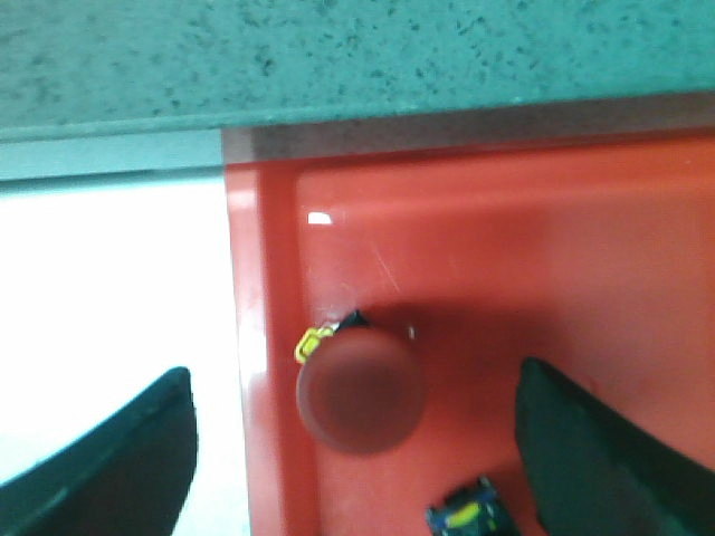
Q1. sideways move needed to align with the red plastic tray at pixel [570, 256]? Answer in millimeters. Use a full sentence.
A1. Relative to the jaws, the side-to-side position of the red plastic tray at pixel [570, 256] is 90 mm right.

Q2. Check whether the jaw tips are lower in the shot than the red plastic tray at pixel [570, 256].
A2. Yes.

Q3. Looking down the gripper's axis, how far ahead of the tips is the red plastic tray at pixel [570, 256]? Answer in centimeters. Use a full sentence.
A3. Along the gripper's pointing direction, the red plastic tray at pixel [570, 256] lies ahead of the fingertips by 12.7 cm.

